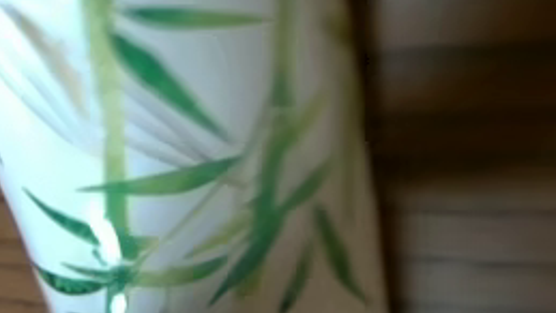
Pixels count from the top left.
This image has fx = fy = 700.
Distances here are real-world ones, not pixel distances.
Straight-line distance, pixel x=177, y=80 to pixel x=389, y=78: 4 centimeters.
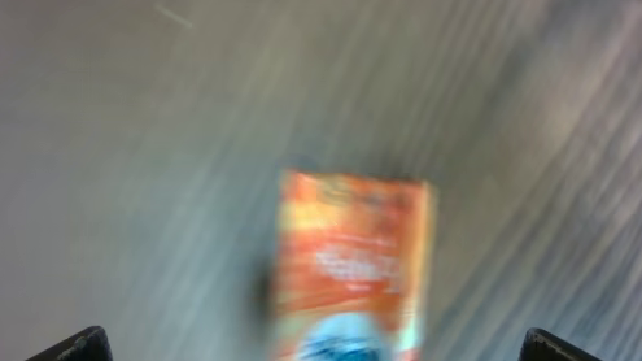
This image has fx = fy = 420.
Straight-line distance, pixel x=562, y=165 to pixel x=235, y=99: 15 centimeters.
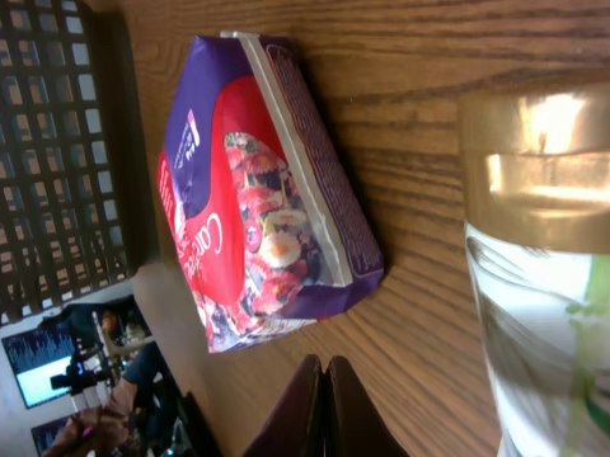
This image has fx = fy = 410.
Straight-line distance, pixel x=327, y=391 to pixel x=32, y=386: 364 centimeters.
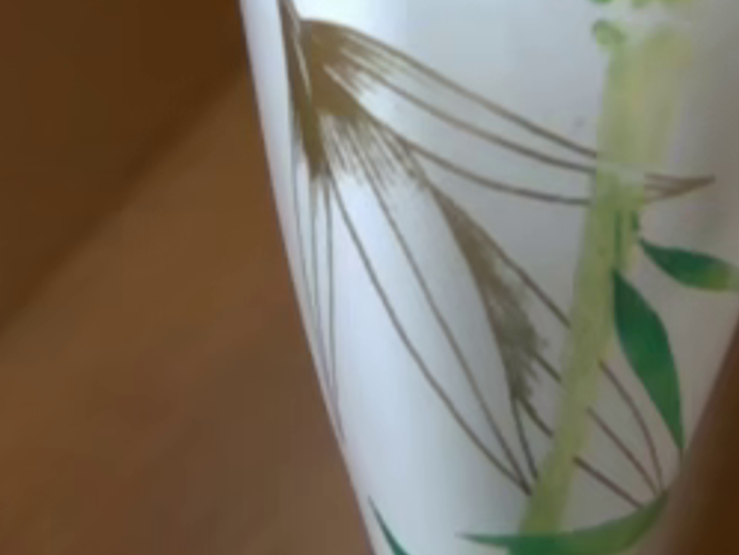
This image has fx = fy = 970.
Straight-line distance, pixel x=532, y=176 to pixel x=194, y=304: 31 centimeters.
